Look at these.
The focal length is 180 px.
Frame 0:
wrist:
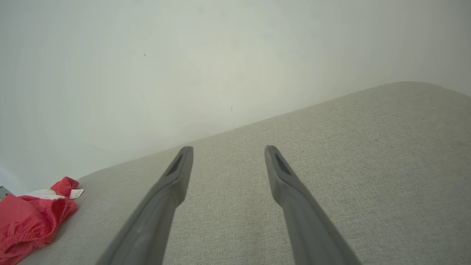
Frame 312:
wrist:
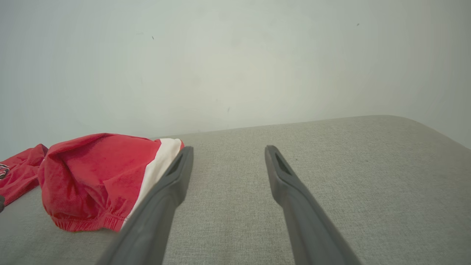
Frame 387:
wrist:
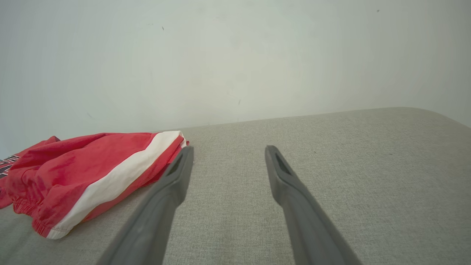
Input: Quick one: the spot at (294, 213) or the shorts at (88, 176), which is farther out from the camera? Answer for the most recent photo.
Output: the shorts at (88, 176)
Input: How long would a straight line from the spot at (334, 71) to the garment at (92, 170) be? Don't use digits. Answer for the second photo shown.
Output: five hundred seventy-six millimetres
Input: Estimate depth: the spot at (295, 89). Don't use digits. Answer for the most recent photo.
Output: five hundred twenty millimetres
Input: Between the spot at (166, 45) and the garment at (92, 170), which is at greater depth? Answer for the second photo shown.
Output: the spot at (166, 45)
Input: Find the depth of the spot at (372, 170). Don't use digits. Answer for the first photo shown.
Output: two hundred sixteen millimetres
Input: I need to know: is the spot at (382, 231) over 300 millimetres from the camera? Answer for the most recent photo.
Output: no
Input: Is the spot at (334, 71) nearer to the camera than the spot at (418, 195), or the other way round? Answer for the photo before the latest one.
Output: the spot at (418, 195)
